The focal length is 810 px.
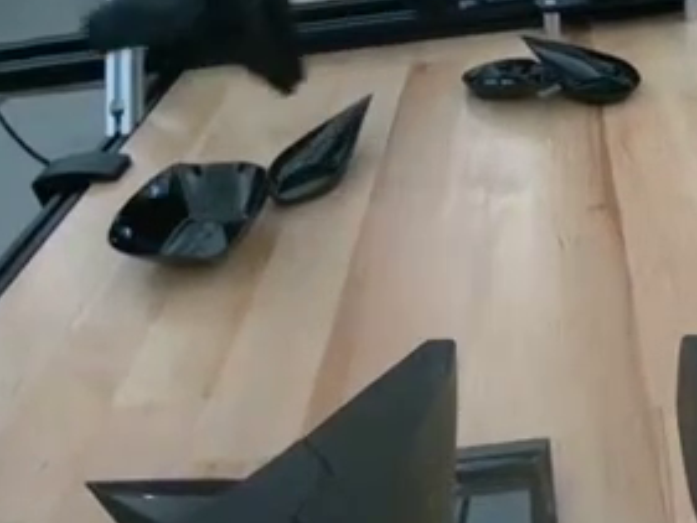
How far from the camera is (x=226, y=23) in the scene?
1.472 ft

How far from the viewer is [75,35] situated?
30.09 inches

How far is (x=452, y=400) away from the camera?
9.1 centimetres

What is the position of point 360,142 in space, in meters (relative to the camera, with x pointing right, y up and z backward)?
(0.010, 0.077, -0.528)

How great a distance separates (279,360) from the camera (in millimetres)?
377

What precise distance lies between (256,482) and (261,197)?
0.41 meters

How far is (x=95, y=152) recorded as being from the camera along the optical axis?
591 millimetres

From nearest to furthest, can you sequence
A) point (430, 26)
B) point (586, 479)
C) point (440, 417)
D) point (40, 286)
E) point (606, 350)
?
point (440, 417), point (586, 479), point (606, 350), point (40, 286), point (430, 26)

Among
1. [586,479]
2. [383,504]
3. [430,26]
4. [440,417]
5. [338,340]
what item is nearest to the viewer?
[383,504]

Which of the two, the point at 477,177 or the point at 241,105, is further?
the point at 241,105

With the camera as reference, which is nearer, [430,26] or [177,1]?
[177,1]

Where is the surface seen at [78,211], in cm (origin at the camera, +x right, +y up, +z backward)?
(-16.5, 3.2, -54.0)

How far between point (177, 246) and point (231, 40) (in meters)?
0.12

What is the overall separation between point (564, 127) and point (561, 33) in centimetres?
14.9

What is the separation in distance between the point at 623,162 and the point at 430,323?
15.9cm

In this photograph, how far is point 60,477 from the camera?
355mm

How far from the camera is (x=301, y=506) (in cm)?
6.3

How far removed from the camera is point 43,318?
453mm

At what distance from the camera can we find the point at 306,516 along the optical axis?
62 mm

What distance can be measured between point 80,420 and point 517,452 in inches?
7.75

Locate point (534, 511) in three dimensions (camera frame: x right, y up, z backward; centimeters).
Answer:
(6.4, -8.6, -27.1)

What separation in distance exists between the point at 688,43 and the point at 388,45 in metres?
0.24

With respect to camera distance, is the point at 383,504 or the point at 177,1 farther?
the point at 177,1
